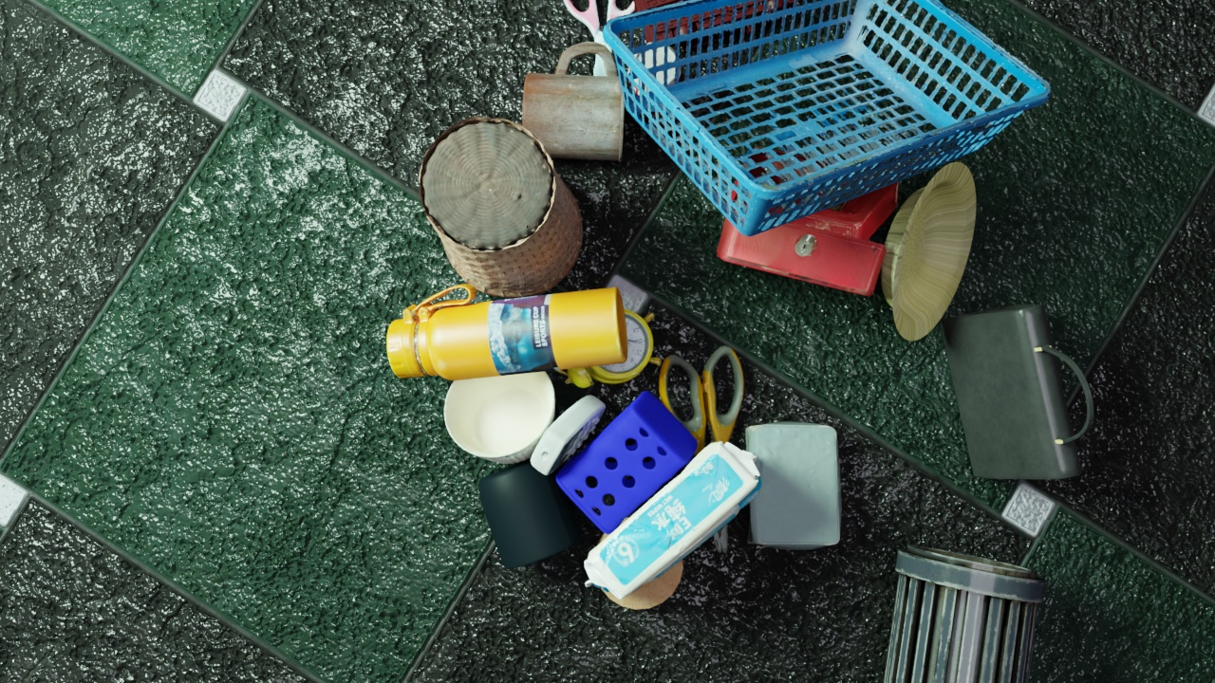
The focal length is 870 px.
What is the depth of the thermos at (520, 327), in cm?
86.9
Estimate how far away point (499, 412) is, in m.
0.875
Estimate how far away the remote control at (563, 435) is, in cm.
89.6
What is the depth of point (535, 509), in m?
0.871
